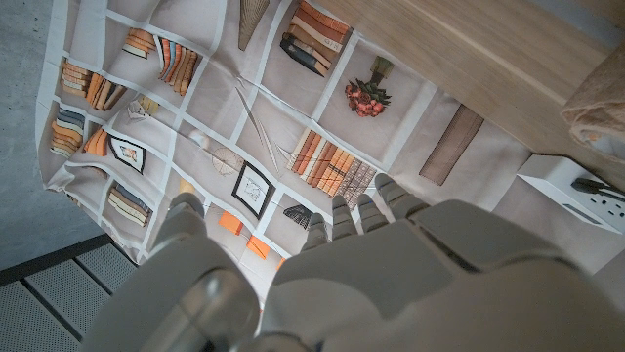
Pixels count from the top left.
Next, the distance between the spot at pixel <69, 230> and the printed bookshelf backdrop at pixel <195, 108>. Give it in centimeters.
Estimated: 130.7 cm.
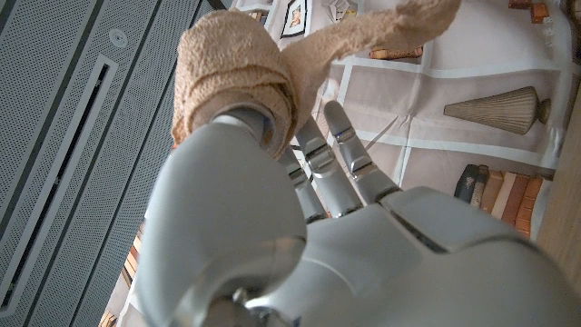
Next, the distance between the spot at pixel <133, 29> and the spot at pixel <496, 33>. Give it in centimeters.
Estimated: 143.7 cm.
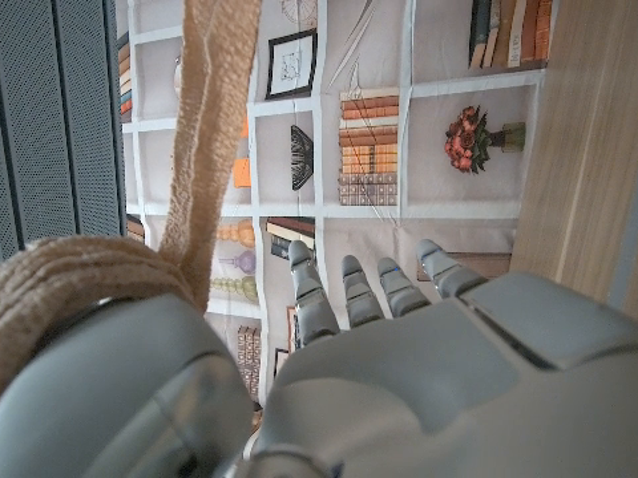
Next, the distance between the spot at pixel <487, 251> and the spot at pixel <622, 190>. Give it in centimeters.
Estimated: 27.2 cm.
